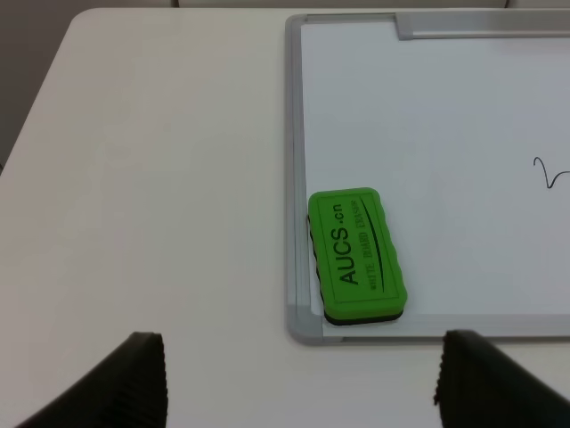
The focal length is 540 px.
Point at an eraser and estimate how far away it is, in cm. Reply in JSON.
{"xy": [362, 290], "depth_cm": 37.9}
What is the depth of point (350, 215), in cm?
42.1
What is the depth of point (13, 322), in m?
0.401
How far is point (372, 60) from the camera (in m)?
0.575
